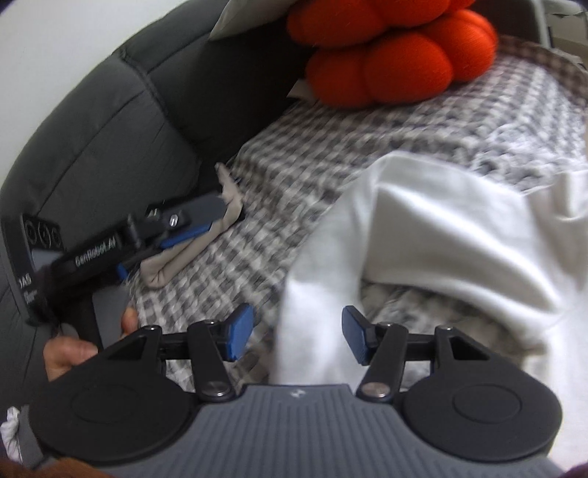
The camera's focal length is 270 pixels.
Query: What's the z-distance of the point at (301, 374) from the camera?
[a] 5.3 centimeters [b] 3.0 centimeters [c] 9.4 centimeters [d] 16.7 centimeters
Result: d
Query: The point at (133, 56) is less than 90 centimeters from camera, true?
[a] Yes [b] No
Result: a
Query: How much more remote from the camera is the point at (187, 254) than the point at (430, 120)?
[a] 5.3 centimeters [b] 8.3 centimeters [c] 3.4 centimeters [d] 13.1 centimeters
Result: b
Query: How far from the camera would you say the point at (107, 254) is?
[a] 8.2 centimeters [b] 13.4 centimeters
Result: b
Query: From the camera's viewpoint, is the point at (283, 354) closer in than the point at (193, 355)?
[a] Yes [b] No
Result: b
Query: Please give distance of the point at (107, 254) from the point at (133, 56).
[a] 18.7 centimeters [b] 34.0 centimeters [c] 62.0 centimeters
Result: c
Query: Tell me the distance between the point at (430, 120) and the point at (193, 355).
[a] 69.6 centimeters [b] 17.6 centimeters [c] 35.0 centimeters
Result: c
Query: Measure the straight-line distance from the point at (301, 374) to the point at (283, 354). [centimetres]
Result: 1.9 centimeters
